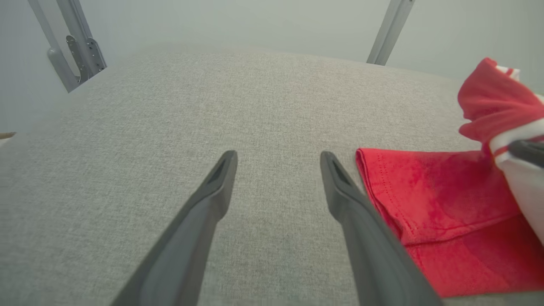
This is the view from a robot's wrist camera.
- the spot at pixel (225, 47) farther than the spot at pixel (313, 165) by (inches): 8
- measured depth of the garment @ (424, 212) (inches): 6
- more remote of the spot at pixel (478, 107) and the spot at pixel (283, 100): spot at pixel (283, 100)
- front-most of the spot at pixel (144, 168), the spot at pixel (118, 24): spot at pixel (144, 168)
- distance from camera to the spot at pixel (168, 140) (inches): 8
